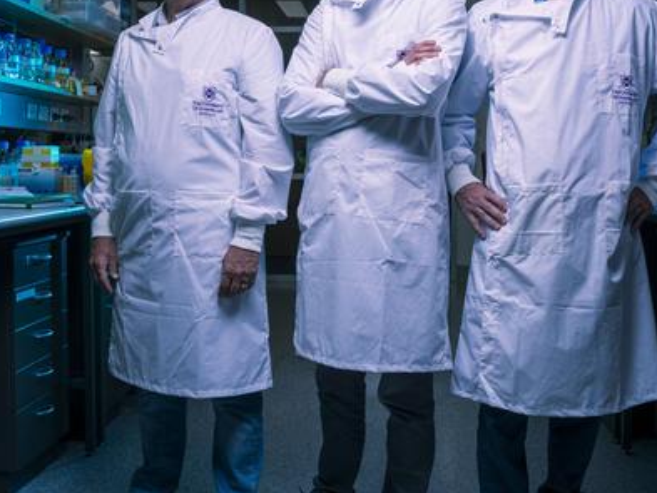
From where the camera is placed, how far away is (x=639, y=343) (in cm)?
183

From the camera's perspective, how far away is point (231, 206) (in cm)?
185

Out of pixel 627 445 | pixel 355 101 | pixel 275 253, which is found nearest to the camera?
pixel 355 101

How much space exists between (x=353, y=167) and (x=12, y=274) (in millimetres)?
1087

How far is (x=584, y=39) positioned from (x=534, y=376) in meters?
0.73

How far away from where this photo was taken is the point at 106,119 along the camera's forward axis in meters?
2.02

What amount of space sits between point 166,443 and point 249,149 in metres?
0.73

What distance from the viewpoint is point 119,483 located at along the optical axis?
251 centimetres

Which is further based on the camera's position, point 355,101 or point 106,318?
point 106,318

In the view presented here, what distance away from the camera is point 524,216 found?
1734 millimetres

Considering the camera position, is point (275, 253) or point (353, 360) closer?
point (353, 360)

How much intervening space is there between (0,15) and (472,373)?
10.6 ft

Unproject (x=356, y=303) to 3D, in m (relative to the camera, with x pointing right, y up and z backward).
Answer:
(0.06, -0.12, -1.80)

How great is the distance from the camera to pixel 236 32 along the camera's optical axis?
74.9 inches

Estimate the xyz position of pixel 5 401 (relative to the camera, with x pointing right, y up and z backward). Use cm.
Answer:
(-88, -42, -235)

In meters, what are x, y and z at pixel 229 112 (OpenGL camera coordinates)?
(-0.22, 0.30, -1.87)

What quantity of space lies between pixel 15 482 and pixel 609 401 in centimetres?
166

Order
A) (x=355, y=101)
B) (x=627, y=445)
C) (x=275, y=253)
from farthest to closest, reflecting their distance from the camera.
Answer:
(x=275, y=253)
(x=627, y=445)
(x=355, y=101)

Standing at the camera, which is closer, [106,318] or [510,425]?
[510,425]

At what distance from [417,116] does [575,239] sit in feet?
1.41

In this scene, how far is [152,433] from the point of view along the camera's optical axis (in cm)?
200

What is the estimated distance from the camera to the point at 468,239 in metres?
7.04

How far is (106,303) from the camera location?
2.89m
